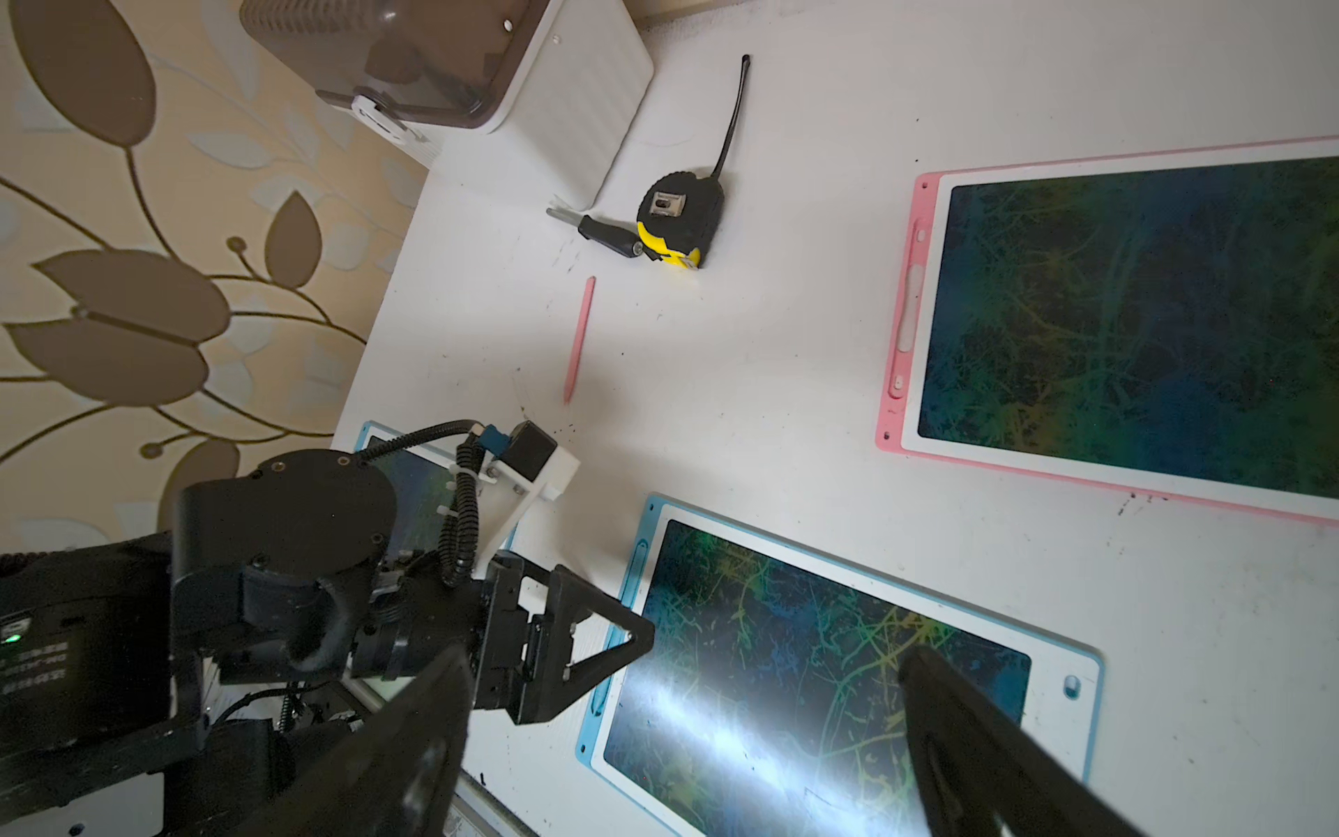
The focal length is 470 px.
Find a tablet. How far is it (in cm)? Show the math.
Location: (1118, 315)
Edge pixels: (1107, 158), (1107, 485)
Span in the image = 485 - 158 = 327 px
Real span ≈ 18.8 cm
Distance from the camera = focal length × real span / span in the image = 470 × 18.8 / 327 = 27.0 cm
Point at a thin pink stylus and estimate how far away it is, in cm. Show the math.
Location: (583, 318)
Edge pixels: (566, 404), (591, 276)
Span in the image = √((591 - 566)² + (404 - 276)²) = 130 px
Real span ≈ 11.9 cm
Distance from the camera = focal length × real span / span in the image = 470 × 11.9 / 130 = 43.0 cm
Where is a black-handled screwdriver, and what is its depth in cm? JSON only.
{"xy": [621, 239], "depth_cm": 43.0}
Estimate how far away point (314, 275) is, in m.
0.62
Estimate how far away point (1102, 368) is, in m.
0.26
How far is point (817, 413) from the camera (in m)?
0.33
